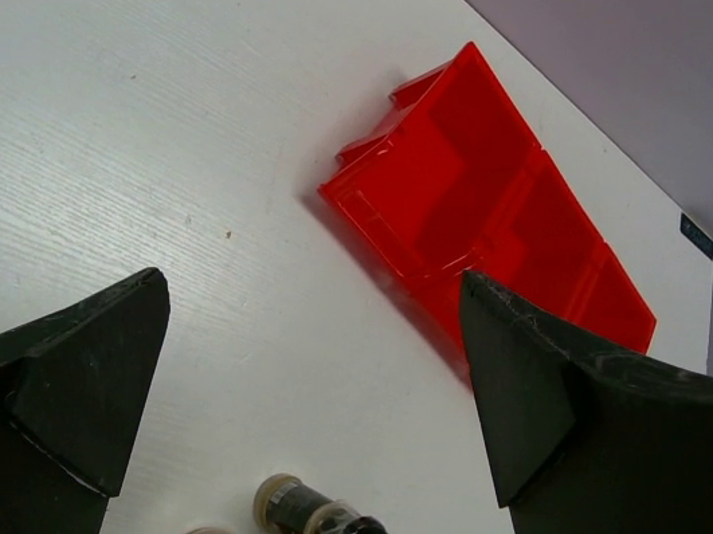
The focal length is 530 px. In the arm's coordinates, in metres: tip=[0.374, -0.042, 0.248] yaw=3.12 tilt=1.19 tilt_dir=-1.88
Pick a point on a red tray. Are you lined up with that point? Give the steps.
Red tray: pixel (451, 187)
Spot straight below the gripper: (113, 310)
Offset right in the image: about 0.295 m
Offset up in the image: about 0.127 m
Image right, in the arm's axes = (cos(yaw), sin(yaw)) = (cos(3.12), sin(3.12)) = (-1.000, 0.022)
Image up, in the arm's axes = (-sin(yaw), cos(yaw)) = (-0.022, -1.000)
Move = offset right * image right + offset up * image up = 0.295 * (-1.000, 0.022) + 0.127 * (-0.022, -1.000) = (-0.298, -0.121) m
Target = tip + move = (0.374, -0.042) + (-0.298, -0.121) = (0.076, -0.163) m
Distance to move = sqrt((-0.298)^2 + (-0.121)^2) = 0.322 m
Lined up (within 0.02 m)? 0.322 >= 0.02, so no
